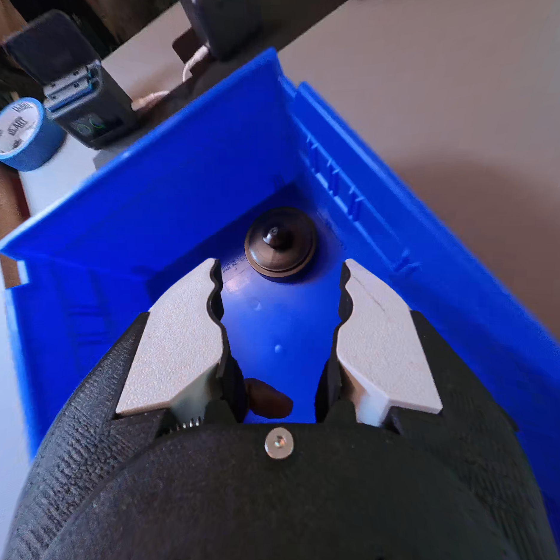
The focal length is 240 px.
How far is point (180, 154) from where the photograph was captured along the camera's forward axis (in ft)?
0.532

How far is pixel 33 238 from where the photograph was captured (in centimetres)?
15.9

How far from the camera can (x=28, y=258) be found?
16.4cm

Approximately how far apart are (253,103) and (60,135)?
13.20 inches

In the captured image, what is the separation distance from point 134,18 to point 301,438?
240.9cm

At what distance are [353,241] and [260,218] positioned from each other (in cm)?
8.2

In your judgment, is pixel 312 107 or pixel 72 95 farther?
pixel 72 95

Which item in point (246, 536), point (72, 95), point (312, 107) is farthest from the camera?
point (72, 95)

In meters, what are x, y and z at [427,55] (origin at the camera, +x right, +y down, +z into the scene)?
(0.143, -0.218, 0.228)

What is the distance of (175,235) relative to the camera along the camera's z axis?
21.8 cm

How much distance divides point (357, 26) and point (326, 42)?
35 mm

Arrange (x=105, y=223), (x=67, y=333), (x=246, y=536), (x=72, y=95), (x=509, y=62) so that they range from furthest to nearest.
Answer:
(x=72, y=95) > (x=509, y=62) > (x=105, y=223) > (x=67, y=333) > (x=246, y=536)

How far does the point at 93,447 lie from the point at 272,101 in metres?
0.191

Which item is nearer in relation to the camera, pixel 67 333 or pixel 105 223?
pixel 67 333

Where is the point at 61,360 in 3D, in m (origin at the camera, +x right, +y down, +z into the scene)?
(-0.130, 0.048, 0.144)

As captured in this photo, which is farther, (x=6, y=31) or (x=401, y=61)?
(x=6, y=31)

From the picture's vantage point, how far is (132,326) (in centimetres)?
8.3

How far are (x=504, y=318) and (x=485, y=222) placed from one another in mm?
135

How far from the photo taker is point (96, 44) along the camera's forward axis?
1291 millimetres

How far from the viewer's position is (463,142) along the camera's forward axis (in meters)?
0.203

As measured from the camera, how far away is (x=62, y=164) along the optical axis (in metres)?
0.315

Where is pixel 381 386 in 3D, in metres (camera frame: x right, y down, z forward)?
(0.027, 0.028, 0.064)

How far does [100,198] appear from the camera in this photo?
161 mm
